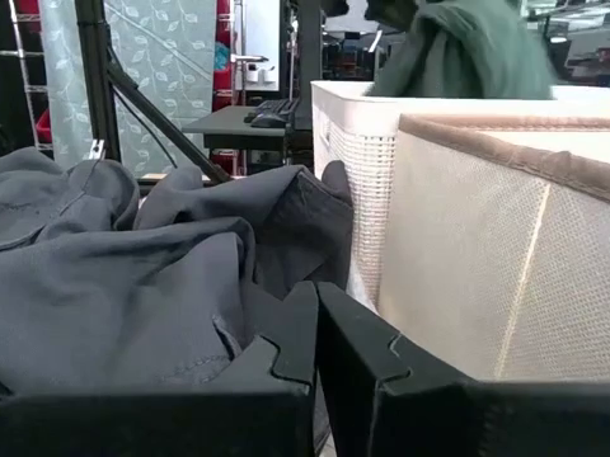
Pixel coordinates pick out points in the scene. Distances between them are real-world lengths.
[INFO] point-to-point distance the spot at [351, 112]–the spot at [212, 123]: 1.032 metres
[INFO] depth to the spot at [360, 424]: 0.068 metres
[INFO] distance between the spot at [378, 207] and the spot at [303, 85]: 0.467 metres
[INFO] range to the spot at [378, 207]: 0.291 metres
[INFO] the spot at [351, 112] distance from viewpoint: 0.274 metres
